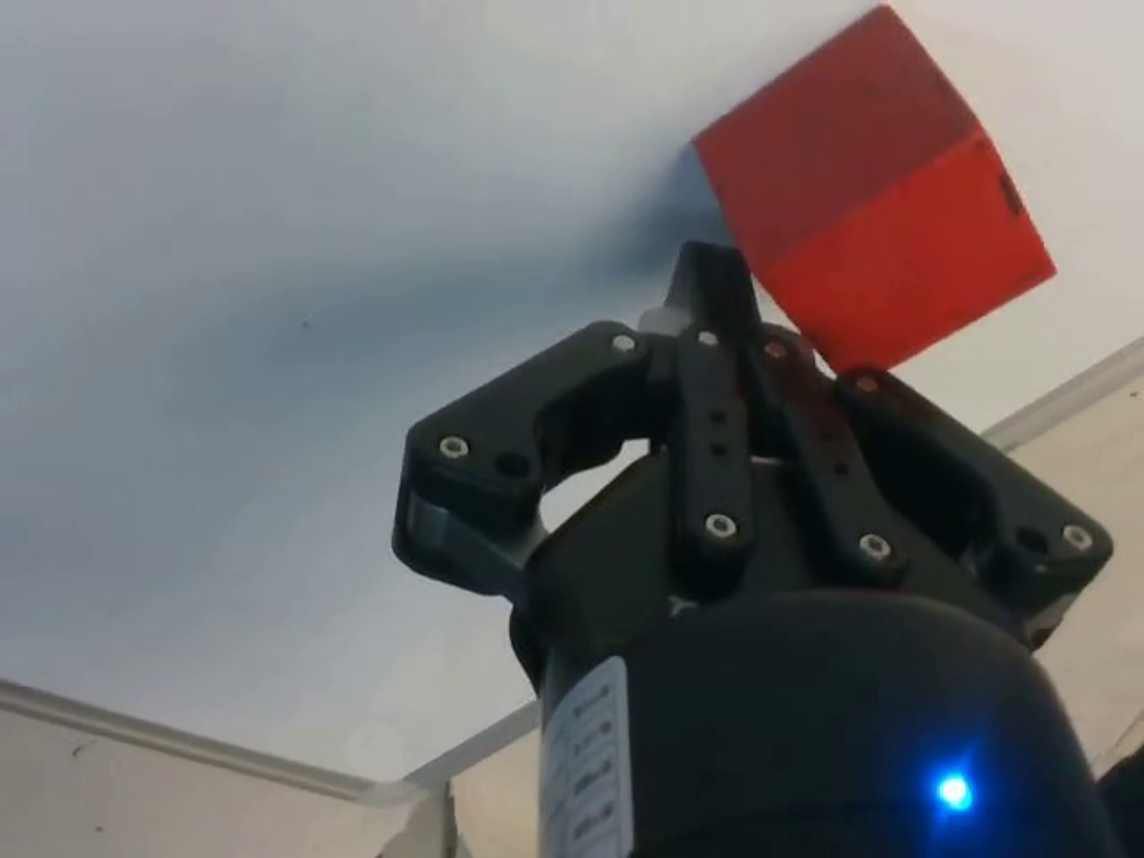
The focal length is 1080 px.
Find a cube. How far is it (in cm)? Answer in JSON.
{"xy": [867, 190], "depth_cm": 19.3}
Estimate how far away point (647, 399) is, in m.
0.19
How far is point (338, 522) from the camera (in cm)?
34.1
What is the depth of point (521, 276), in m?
0.27
